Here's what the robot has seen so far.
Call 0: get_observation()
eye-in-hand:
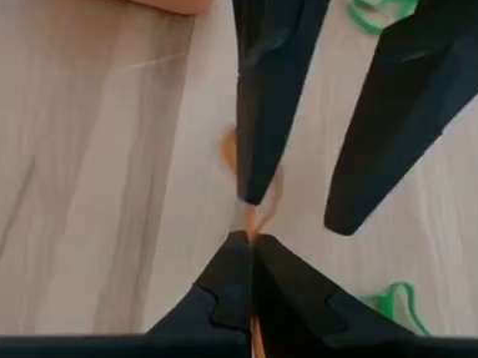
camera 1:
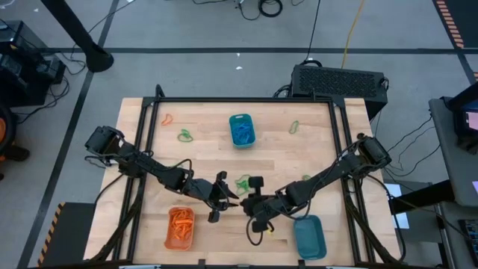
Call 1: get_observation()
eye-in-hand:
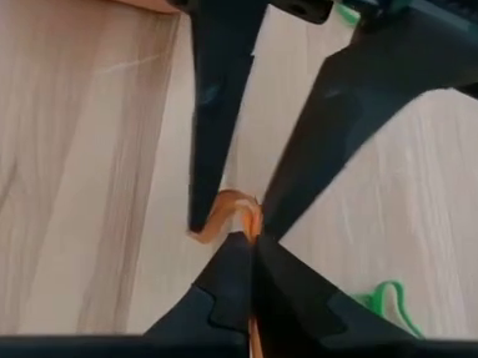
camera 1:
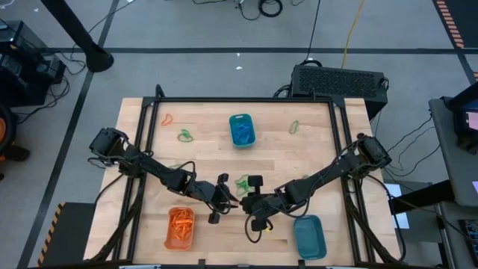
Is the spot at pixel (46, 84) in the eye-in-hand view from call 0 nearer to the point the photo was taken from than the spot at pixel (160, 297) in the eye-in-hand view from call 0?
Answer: No.
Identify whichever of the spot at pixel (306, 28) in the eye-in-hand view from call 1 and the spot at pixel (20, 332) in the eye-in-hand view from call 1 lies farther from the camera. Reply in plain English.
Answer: Farther: the spot at pixel (306, 28) in the eye-in-hand view from call 1
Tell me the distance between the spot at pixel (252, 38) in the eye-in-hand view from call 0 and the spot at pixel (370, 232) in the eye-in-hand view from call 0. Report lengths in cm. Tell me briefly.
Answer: Looks like 17.0 cm.
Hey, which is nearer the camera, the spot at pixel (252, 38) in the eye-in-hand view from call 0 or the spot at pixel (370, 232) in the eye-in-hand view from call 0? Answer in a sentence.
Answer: I'd say the spot at pixel (252, 38) in the eye-in-hand view from call 0.
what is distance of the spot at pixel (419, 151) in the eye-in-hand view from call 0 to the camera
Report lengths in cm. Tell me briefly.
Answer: Roughly 10.4 cm from the viewpoint.
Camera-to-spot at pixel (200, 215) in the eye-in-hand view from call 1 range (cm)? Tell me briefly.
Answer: Maybe 11.6 cm.
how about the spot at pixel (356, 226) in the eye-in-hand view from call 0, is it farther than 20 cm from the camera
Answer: No.
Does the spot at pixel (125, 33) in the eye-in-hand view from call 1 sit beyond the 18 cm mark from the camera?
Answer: Yes.
